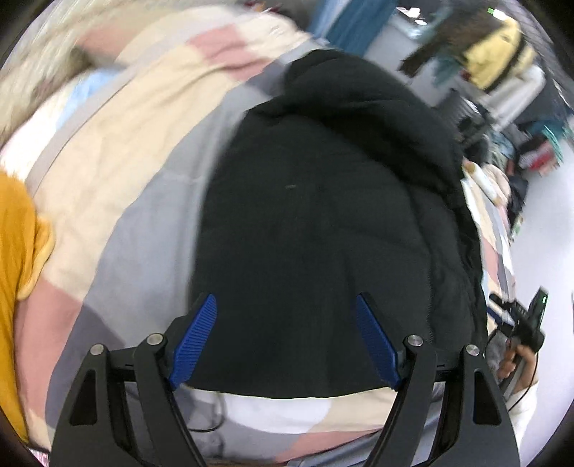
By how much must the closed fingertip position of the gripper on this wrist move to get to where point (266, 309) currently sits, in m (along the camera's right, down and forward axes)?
(-0.014, 0.023, 0.037)

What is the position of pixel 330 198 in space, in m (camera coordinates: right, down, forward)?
(0.052, -0.042, 0.240)

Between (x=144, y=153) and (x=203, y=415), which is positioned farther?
(x=144, y=153)

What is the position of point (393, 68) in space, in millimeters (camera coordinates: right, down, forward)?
(1085, -1663, 1494)

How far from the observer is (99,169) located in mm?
186

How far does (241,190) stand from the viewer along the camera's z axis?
0.680 ft

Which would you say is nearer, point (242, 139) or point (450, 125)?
point (242, 139)

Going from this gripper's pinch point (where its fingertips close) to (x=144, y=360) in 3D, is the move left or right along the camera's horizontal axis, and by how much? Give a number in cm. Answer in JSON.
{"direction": "left", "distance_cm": 4.8}

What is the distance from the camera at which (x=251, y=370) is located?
5.83 inches

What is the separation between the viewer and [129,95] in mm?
218

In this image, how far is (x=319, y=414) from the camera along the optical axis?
0.635ft

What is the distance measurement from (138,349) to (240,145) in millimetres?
224

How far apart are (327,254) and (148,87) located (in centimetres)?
35.3

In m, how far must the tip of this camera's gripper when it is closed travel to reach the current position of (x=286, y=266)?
0.056

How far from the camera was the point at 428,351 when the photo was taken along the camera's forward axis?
61 millimetres

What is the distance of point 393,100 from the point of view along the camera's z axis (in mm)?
257

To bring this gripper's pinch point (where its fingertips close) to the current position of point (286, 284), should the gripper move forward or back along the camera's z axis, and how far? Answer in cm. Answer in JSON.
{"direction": "forward", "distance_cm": 4.9}

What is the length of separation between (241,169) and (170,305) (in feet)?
0.494

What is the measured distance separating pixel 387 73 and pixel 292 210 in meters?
0.314

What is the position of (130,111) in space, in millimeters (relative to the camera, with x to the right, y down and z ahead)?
(-217, -176, 216)

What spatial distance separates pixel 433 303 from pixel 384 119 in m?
0.267

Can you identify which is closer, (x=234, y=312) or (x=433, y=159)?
(x=234, y=312)

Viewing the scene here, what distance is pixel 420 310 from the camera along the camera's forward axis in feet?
0.723

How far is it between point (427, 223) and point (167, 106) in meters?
0.443

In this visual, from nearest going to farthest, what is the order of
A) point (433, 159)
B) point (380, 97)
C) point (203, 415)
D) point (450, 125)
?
point (203, 415)
point (380, 97)
point (433, 159)
point (450, 125)

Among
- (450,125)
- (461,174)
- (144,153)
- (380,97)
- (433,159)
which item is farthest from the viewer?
(450,125)

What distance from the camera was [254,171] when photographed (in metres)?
0.219
